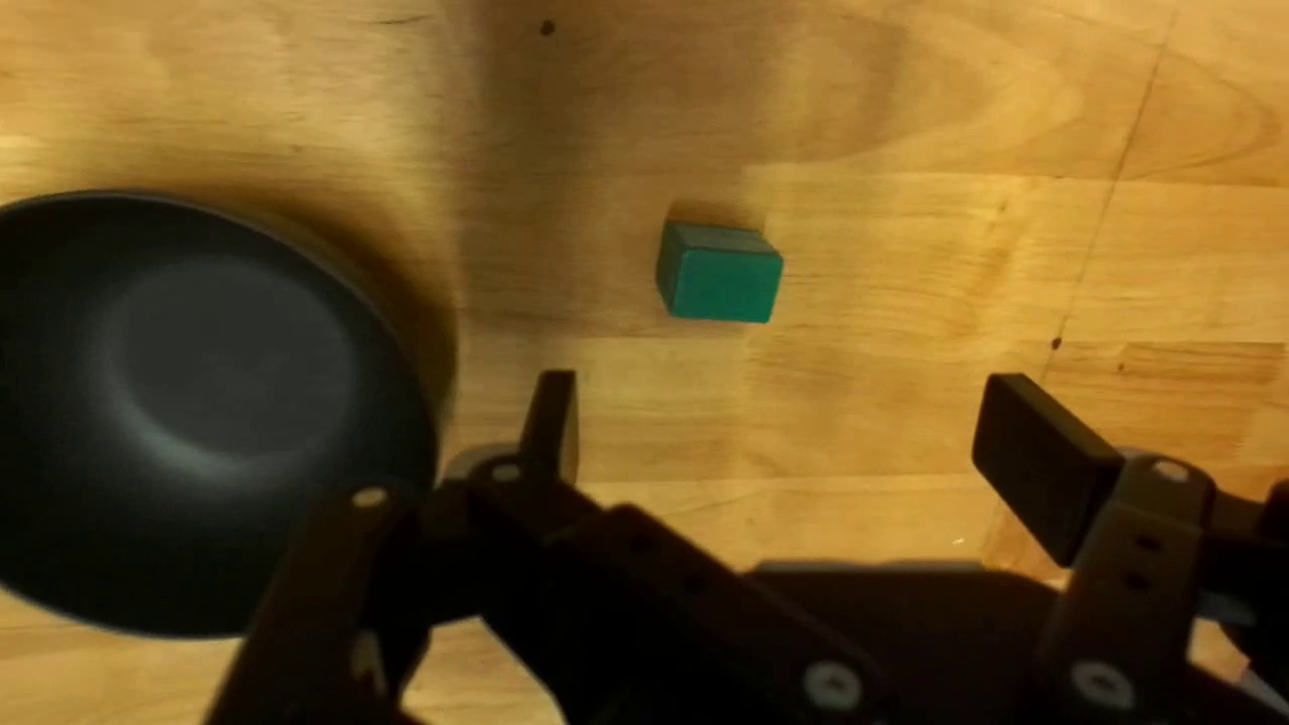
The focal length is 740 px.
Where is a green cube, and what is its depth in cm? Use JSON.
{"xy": [723, 282], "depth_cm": 28.2}
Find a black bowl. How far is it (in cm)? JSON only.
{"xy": [234, 352], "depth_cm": 29.7}
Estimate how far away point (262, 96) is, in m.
0.263
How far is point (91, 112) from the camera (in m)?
0.258
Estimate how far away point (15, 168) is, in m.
0.262
